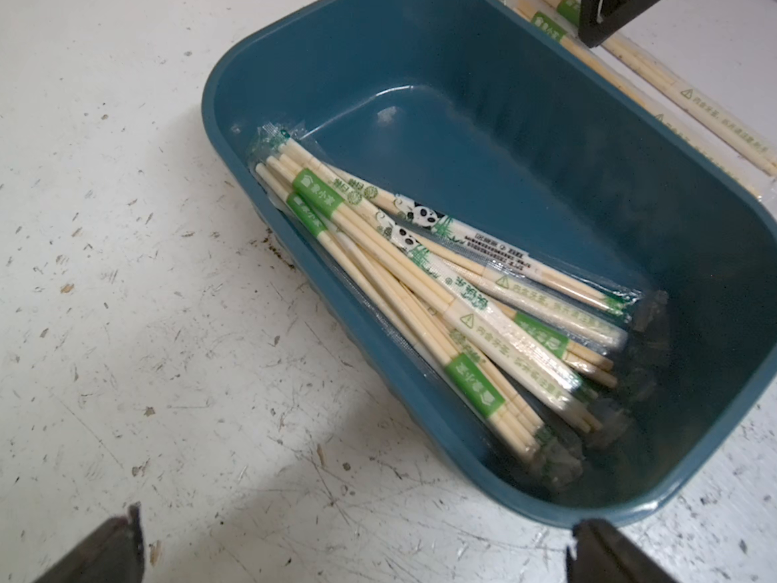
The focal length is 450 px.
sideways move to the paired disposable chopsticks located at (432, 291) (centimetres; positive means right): 3.7
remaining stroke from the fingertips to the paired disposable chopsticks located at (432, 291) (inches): 5.5
